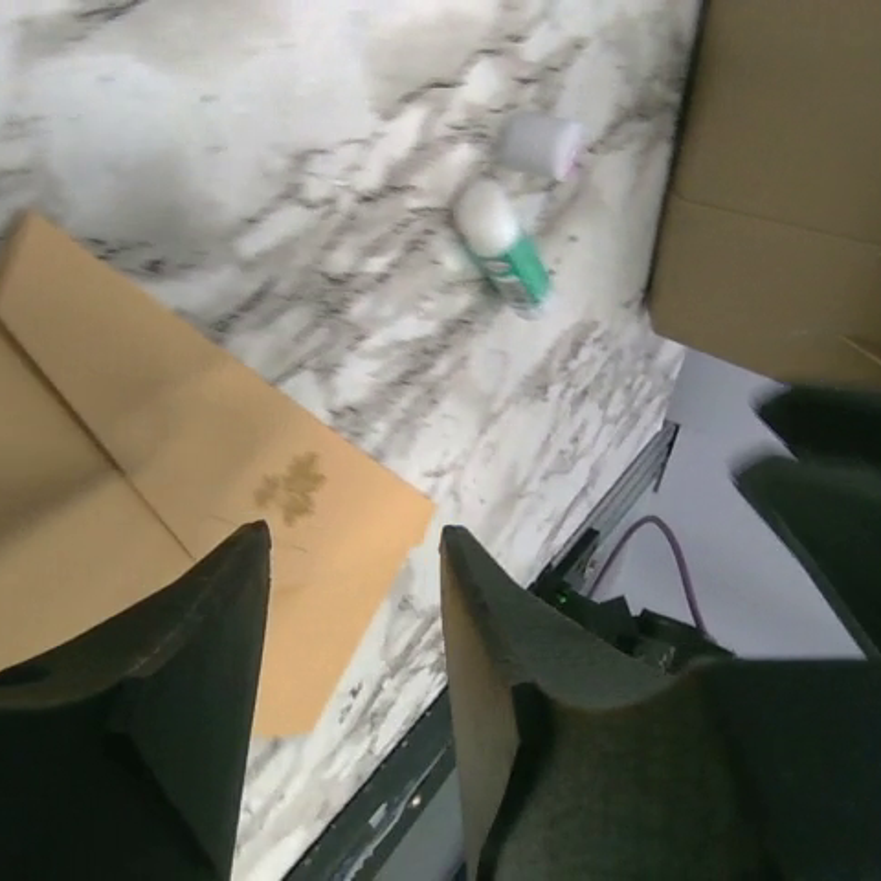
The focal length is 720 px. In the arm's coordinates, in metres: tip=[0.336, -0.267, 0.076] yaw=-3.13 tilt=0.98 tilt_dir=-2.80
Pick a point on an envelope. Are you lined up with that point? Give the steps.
Envelope: pixel (79, 445)
Where the gripper would land, going straight down: (179, 456)
Offset right in the picture ≈ -0.024 m
Offset up in the picture ≈ 0.017 m
Picture right, in the arm's axes = (cos(yaw), sin(yaw)) = (cos(-3.13), sin(-3.13)) = (-1.000, -0.012)
Picture up, in the arm's axes = (-sin(yaw), cos(yaw)) = (0.012, -1.000)
Move = offset right × picture right + offset up × picture up = -0.024 × (-1.000, -0.012) + 0.017 × (0.012, -1.000) = (0.024, -0.017) m
New position = tip + move = (0.336, -0.267) + (0.024, -0.017) = (0.360, -0.284) m
Length of the move = √(0.024² + (-0.017)²) = 0.029 m
Lined up (within 0.02 m)? 0.029 ≥ 0.02, so no
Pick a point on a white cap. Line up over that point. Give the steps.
White cap: pixel (540, 145)
Where the gripper would land, going straight down: (179, 456)
Offset right in the picture ≈ 0.152 m
Offset up in the picture ≈ 0.047 m
Picture right, in the arm's axes = (cos(yaw), sin(yaw)) = (cos(-3.13), sin(-3.13)) = (-1.000, -0.012)
Picture up, in the arm's axes = (-sin(yaw), cos(yaw)) = (0.012, -1.000)
Move = offset right × picture right + offset up × picture up = 0.152 × (-1.000, -0.012) + 0.047 × (0.012, -1.000) = (-0.151, -0.049) m
New position = tip + move = (0.336, -0.267) + (-0.151, -0.049) = (0.185, -0.316) m
Length of the move = √((-0.151)² + (-0.049)²) = 0.159 m
Already lined up (within 0.02 m)? 0.159 ≥ 0.02, so no
